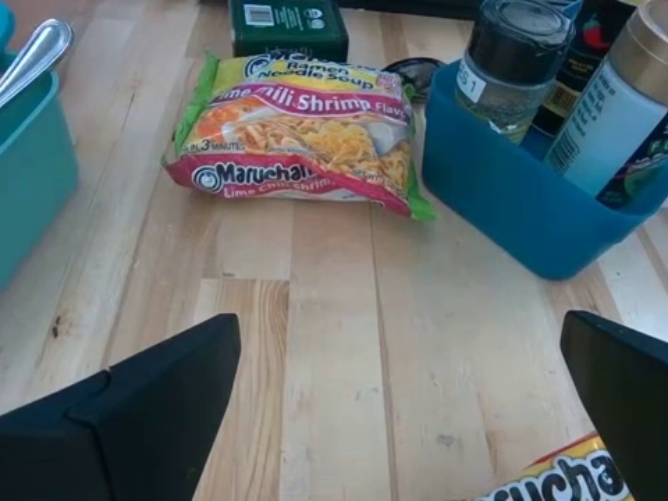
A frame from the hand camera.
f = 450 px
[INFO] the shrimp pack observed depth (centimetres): 24.2
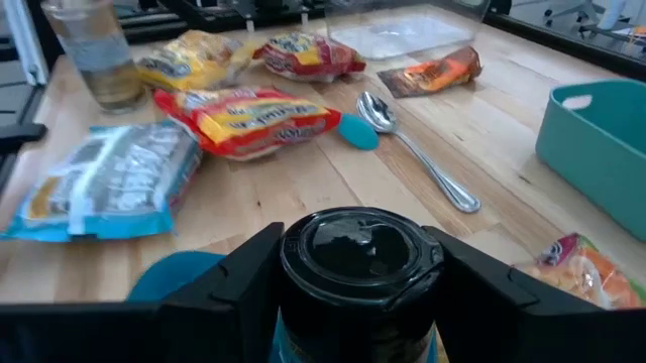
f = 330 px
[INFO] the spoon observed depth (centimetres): 32.1
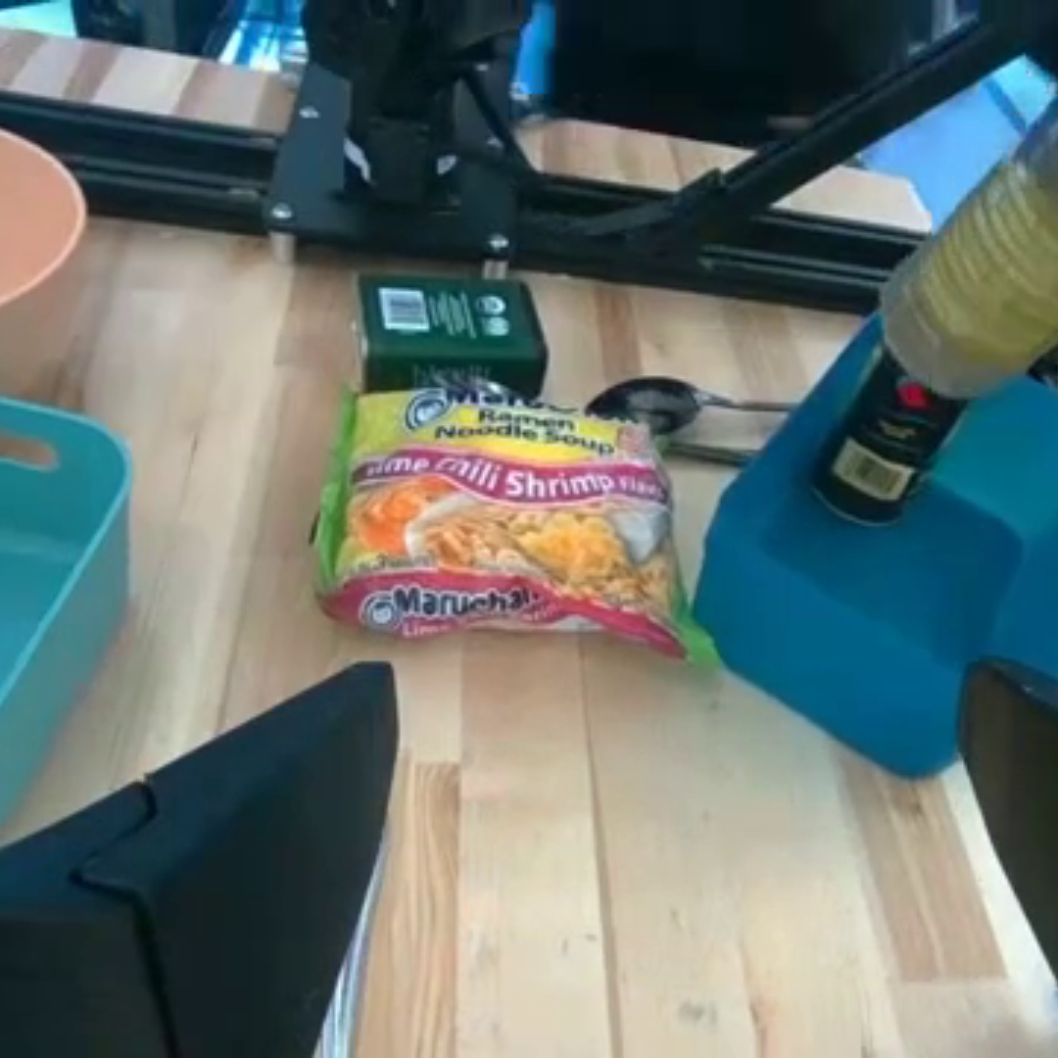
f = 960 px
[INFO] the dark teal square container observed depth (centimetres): 42.6
